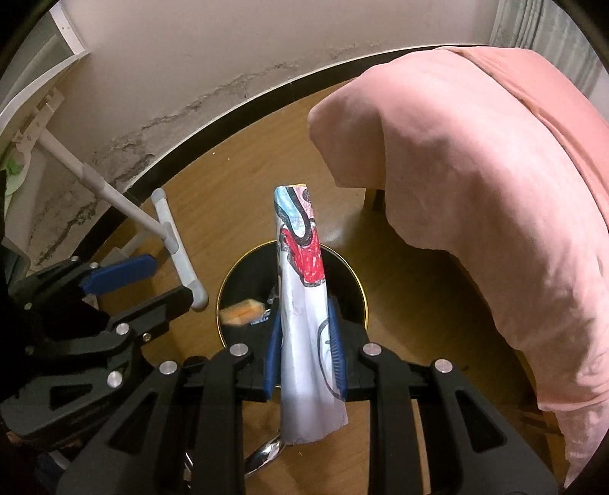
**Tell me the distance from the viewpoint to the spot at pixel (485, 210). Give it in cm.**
21.2

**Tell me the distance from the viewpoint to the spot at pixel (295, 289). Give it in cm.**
10.5

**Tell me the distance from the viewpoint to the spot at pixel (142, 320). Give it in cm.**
9.2

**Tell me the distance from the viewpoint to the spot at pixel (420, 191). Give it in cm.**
28.2

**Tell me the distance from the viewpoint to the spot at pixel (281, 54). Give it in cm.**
64.9

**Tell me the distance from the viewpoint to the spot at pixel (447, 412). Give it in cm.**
4.4

